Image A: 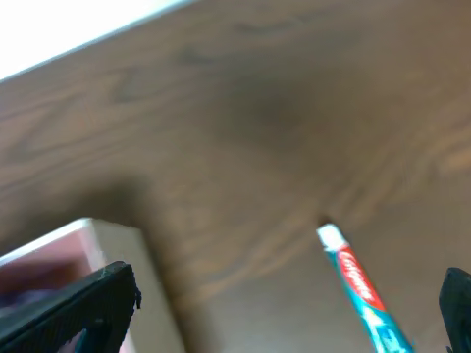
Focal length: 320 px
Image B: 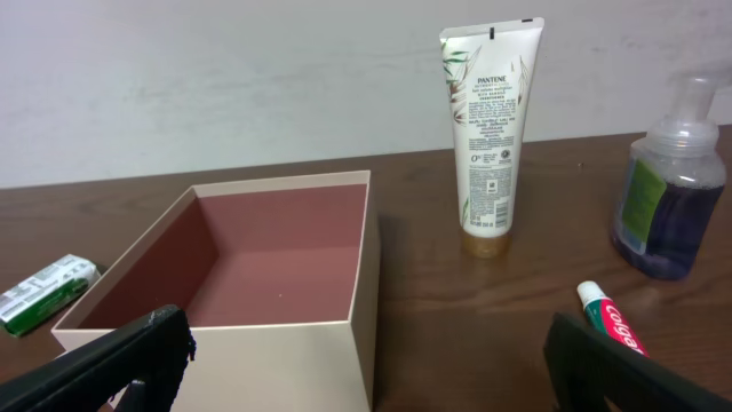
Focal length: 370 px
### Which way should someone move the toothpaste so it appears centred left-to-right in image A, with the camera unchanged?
left

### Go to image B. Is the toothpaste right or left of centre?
left

